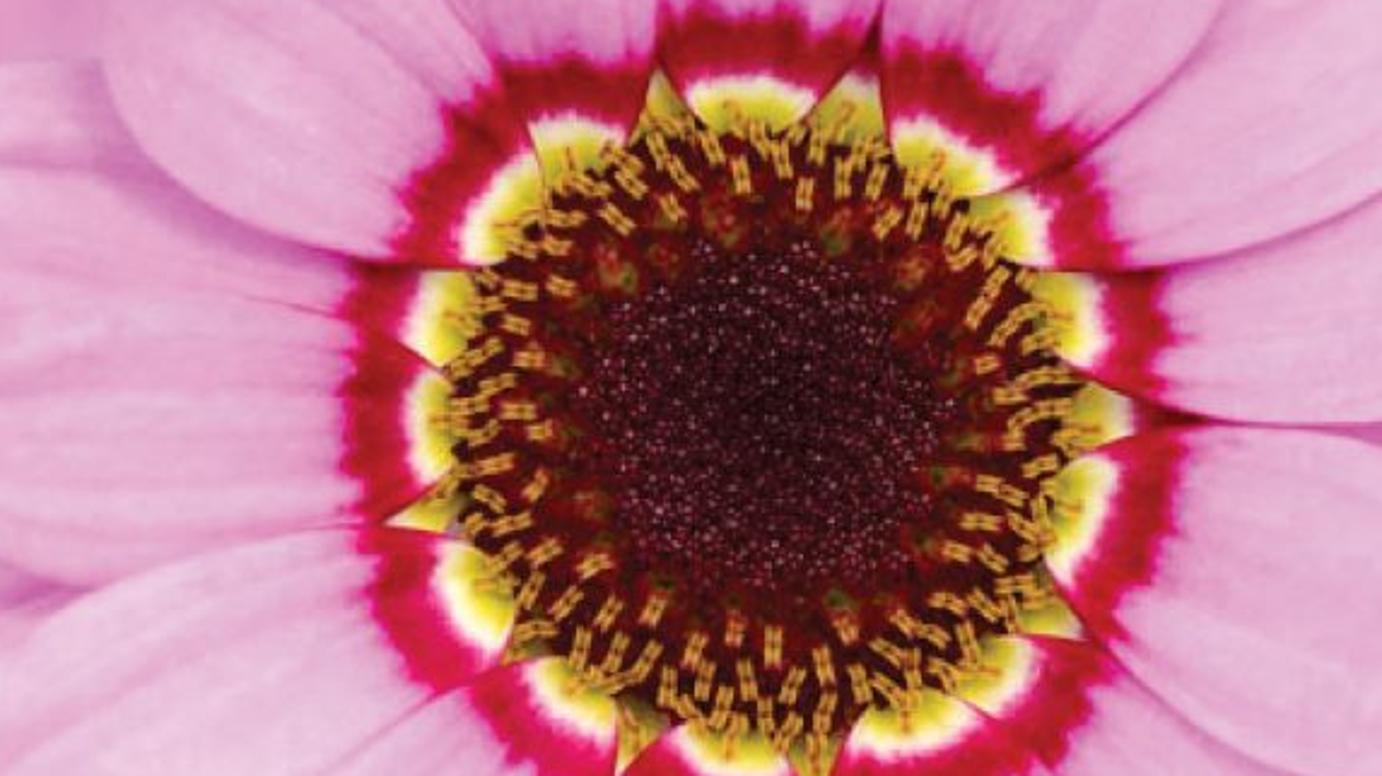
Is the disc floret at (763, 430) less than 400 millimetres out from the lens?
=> Yes
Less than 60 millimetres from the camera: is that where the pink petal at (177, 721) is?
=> No
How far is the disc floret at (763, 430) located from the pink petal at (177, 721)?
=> Approx. 27 millimetres
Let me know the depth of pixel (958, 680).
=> Approx. 152 millimetres
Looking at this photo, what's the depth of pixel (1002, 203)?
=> Approx. 151 millimetres
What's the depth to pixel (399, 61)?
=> Approx. 141 millimetres
